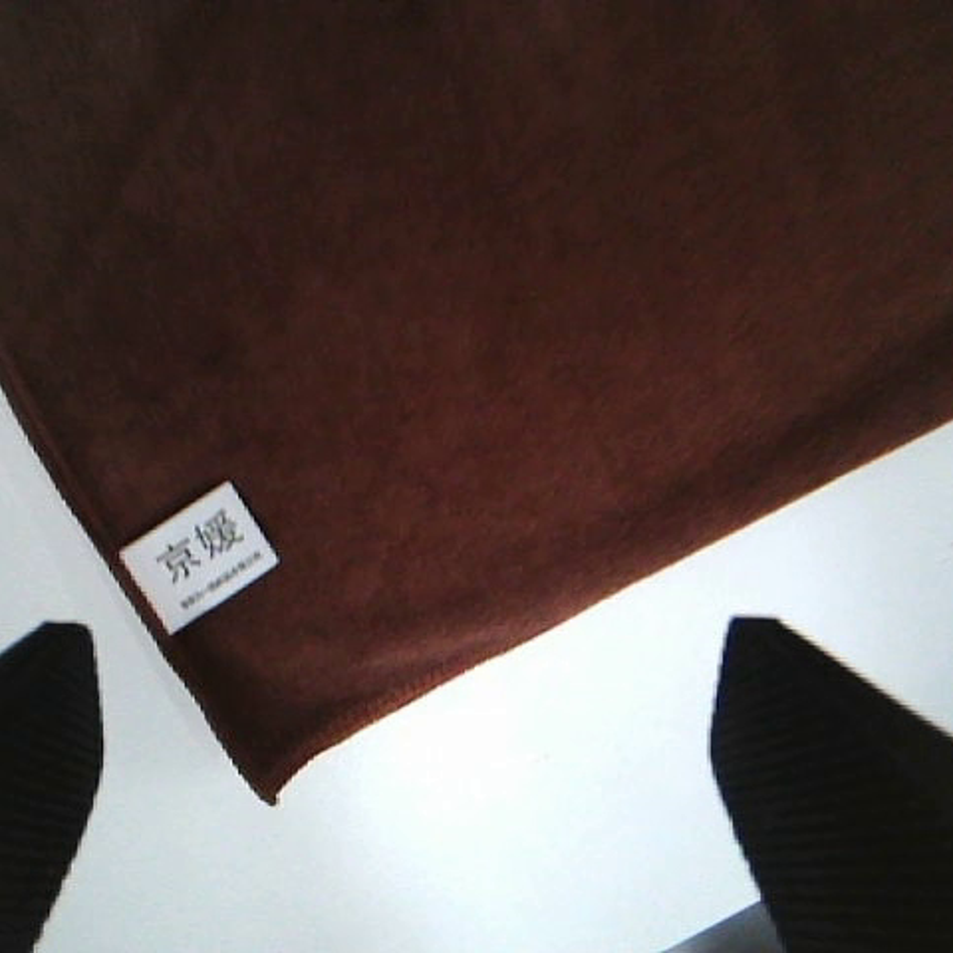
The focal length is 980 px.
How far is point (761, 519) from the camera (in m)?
0.297
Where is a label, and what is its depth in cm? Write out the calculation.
Position in the image: (197, 558)
Opposite edges: (144, 594), (255, 521)
Span in pixels = sqrt((255 - 144)^2 + (594 - 521)^2) = 133 px
True span: about 3.6 cm
Distance = focal length * true span / span in pixels = 980 * 3.6 / 133 = 26.5 cm
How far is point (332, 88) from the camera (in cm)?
24.3
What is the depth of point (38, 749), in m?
0.101
